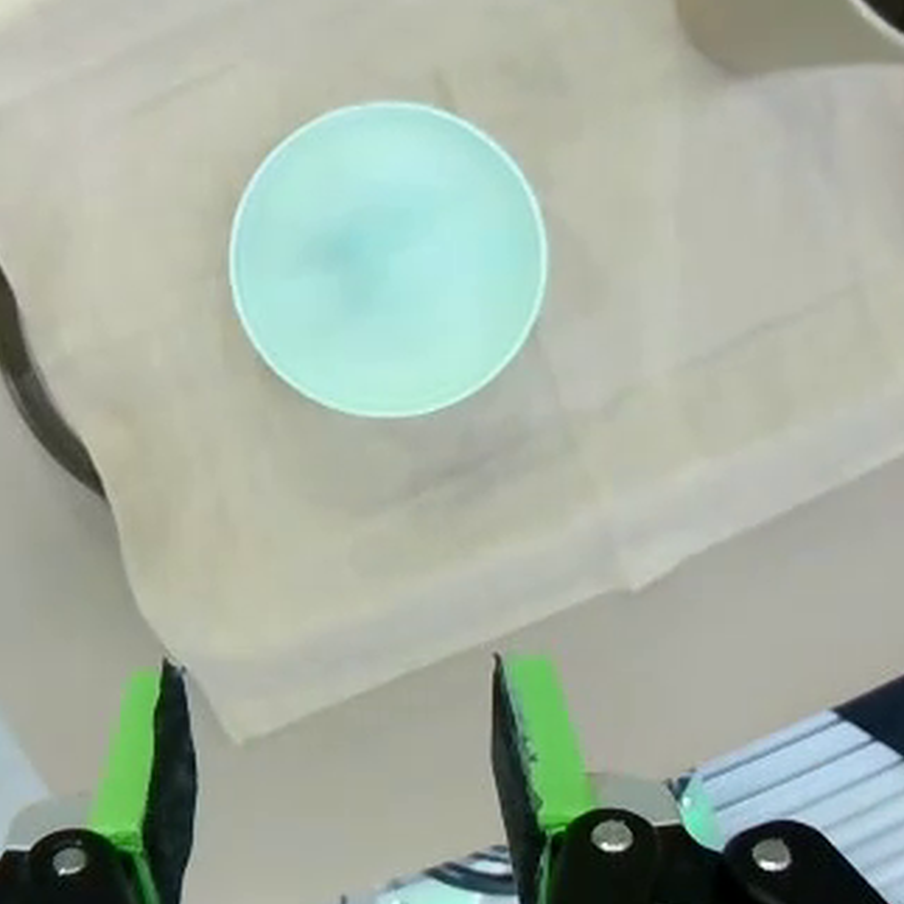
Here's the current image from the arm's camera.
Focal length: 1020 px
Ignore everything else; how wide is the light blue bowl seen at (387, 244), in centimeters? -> About 11.5 centimetres
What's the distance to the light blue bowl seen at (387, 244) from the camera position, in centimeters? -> About 37.3 centimetres
